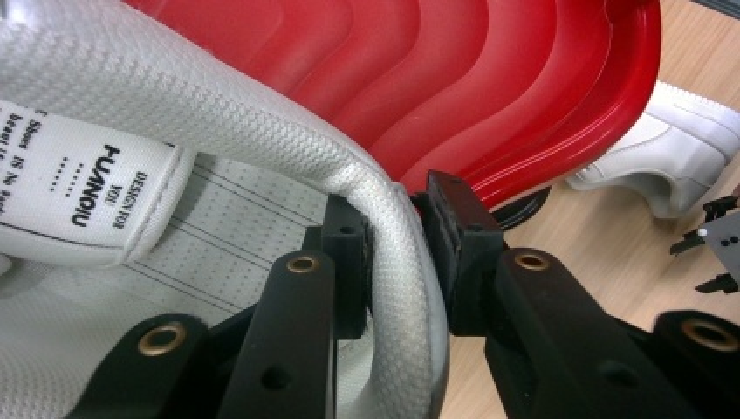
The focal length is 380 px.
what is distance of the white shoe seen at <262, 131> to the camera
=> approximately 3.5 inches
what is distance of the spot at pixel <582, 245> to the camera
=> approximately 16.9 inches
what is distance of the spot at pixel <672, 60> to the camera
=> approximately 17.0 inches
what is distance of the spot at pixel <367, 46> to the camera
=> approximately 6.8 inches
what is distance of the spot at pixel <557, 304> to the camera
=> approximately 2.5 inches
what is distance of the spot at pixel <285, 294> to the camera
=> approximately 2.7 inches
